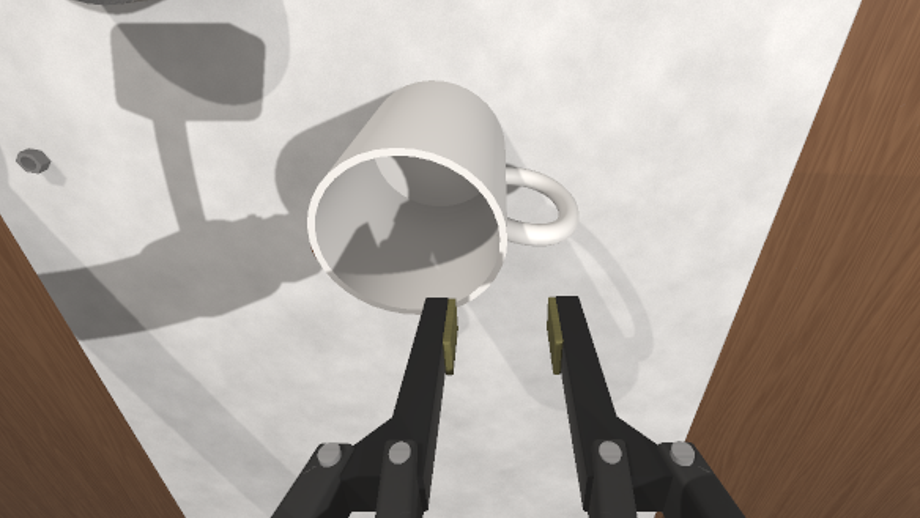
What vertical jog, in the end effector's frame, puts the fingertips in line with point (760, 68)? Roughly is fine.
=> Up by 5 cm.
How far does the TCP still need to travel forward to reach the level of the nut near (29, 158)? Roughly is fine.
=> Roughly 14 cm.
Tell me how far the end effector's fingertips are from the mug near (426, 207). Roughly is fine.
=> Roughly 14 cm.
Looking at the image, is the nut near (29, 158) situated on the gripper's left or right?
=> Left.
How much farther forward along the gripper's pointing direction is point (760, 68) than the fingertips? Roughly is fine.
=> Roughly 13 cm.
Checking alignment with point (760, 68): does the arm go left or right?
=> Right.
